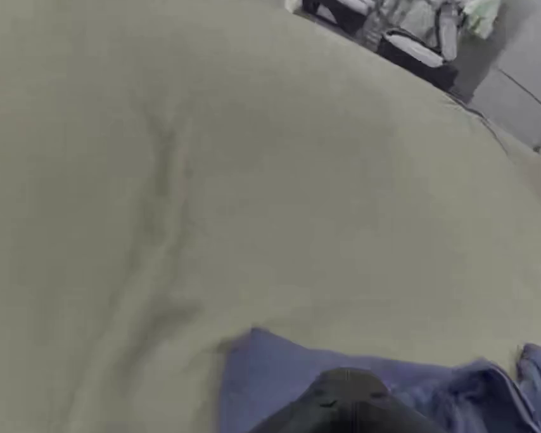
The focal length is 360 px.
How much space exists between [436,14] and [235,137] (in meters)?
2.943

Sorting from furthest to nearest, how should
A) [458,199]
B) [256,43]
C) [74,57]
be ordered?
[256,43] > [458,199] > [74,57]

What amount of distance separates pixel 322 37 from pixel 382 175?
20.67 inches

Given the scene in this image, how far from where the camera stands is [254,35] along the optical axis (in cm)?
59.1

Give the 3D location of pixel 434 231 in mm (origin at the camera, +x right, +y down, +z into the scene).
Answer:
(177, 17, 364)

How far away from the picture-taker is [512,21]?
2375 mm

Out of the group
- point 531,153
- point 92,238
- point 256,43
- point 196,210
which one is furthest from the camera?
point 531,153

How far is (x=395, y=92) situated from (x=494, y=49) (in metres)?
2.787

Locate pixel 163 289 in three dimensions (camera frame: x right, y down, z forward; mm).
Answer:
(-63, 41, 204)

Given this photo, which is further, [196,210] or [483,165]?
[483,165]

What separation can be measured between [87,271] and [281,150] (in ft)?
0.733

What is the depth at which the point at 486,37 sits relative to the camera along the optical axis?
2706 mm

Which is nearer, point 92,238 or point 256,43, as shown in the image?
point 92,238

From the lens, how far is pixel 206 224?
0.253 metres

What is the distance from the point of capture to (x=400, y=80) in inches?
31.42

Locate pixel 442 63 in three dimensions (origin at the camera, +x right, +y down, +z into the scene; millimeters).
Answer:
(1342, -1270, 2519)

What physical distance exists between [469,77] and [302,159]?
10.717ft

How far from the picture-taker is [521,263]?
1.317 ft

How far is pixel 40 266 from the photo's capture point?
18.1 cm

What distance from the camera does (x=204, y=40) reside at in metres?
0.490

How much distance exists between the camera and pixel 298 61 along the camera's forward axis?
0.579m

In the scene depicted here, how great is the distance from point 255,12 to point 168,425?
77.3 centimetres

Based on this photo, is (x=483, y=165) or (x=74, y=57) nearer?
(x=74, y=57)
